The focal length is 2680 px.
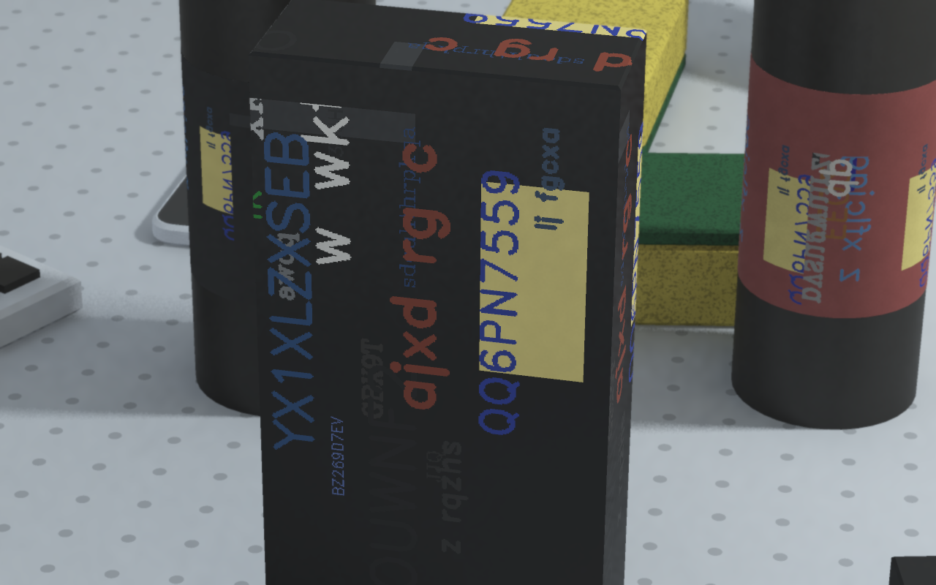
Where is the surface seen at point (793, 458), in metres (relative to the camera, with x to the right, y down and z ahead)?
(0.101, 0.052, 0.831)

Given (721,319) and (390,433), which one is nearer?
(390,433)

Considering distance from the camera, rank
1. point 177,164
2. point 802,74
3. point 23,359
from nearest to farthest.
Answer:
point 802,74 < point 23,359 < point 177,164

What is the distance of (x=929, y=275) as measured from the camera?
943mm

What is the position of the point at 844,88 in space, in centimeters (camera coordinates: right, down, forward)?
(11.2, -6.0, 79.4)

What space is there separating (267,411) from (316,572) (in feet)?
0.160

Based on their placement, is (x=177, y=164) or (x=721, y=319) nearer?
(x=721, y=319)

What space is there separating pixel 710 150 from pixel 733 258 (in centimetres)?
14.8

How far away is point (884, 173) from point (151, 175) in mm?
318

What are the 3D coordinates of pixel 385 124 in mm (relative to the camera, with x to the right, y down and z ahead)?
(-20, -40, 640)

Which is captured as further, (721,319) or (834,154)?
(721,319)

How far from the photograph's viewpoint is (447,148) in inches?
25.16

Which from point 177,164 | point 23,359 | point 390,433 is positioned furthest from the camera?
point 177,164

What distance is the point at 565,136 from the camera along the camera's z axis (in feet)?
2.070

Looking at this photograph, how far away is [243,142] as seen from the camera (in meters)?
0.809

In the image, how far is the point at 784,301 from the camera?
2.731 ft

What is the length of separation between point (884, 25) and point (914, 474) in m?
0.141

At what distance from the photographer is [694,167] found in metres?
0.933

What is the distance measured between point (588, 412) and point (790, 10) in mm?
183

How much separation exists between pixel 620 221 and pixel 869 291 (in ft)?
0.657

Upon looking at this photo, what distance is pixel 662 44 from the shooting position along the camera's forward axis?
1.041 meters

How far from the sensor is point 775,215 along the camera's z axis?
82.3cm

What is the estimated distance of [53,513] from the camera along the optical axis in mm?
800
